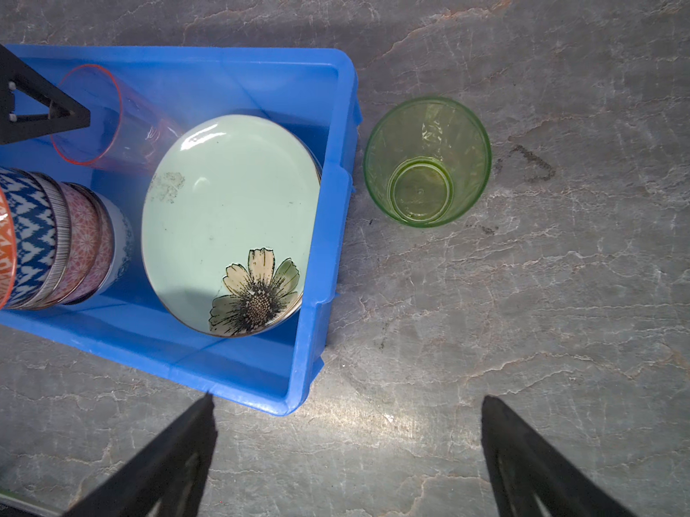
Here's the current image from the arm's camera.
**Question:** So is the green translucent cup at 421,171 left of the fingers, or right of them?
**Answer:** right

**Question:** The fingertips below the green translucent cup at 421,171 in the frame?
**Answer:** yes

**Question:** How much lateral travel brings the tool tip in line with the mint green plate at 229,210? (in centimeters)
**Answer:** left: 11.6

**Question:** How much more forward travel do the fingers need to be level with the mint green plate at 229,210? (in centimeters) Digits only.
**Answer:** 21.5

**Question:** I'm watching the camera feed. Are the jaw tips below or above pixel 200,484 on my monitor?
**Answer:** above

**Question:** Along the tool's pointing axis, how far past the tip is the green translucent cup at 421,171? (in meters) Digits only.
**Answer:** 0.222

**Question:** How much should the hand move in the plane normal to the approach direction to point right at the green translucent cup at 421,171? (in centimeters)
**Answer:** right: 7.5, then up: 2.4

